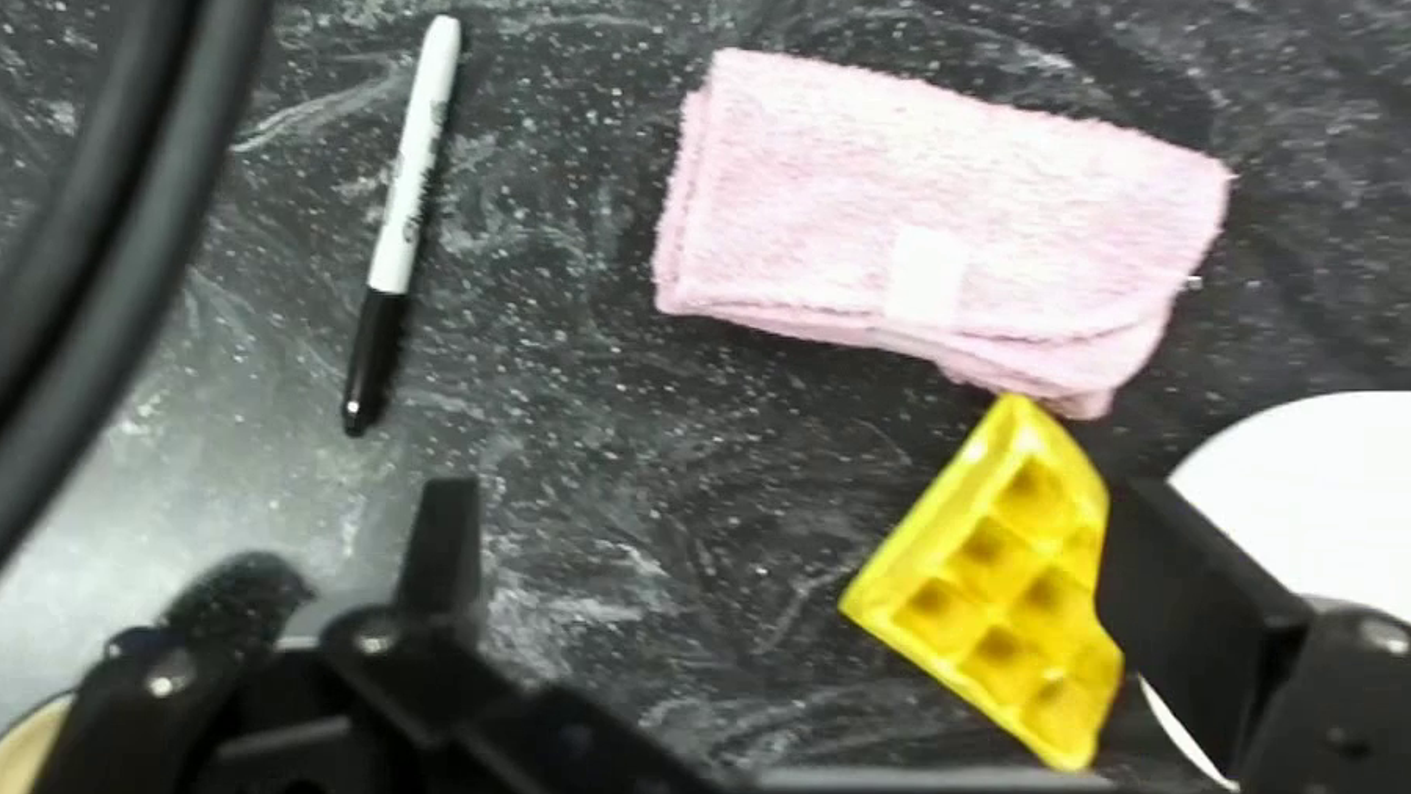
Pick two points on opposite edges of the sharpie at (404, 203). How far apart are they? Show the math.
True size ≈ 13.6 cm
Opposite edges: (356, 433), (445, 16)
Size in pixels = √((445 - 356)² + (433 - 16)²) = 426 px
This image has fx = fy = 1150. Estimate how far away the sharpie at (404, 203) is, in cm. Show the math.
Distance from the camera = focal length · true size / size in pixels = 1150 · 13.6 / 426 = 36.7 cm
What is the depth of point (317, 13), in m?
0.366
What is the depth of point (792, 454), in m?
0.365
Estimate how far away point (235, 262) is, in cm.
38.7
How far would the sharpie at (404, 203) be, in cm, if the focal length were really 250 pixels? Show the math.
Distance from the camera = focal length · true size / size in pixels = 250 · 13.6 / 426 = 8.0 cm
